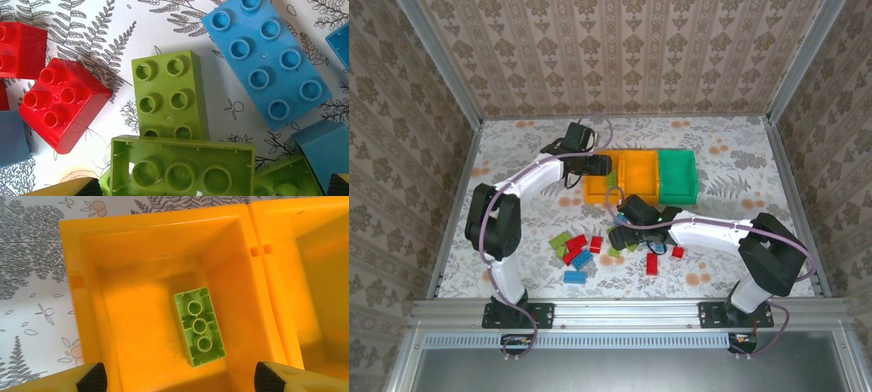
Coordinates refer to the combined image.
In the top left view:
wrist-cam vertical offset from the gripper's centerline to the red brick located at [62, 103]: 0.8 cm up
EE vertical move in image to aim at the blue eight-stud brick located at [265, 67]: up
the studs-up light green brick located at [169, 93] axial distance ahead of gripper: 4.2 cm
range to the upturned light green brick located at [182, 179] from gripper tips: 2.5 cm
sideways move to the blue eight-stud brick located at [265, 67]: 2.4 cm to the right
end effector to the blue eight-stud brick located at [265, 67] axial: 4.0 cm
jaw alignment to the studs-up light green brick located at [169, 93]: 2.1 cm to the left, 1.8 cm up
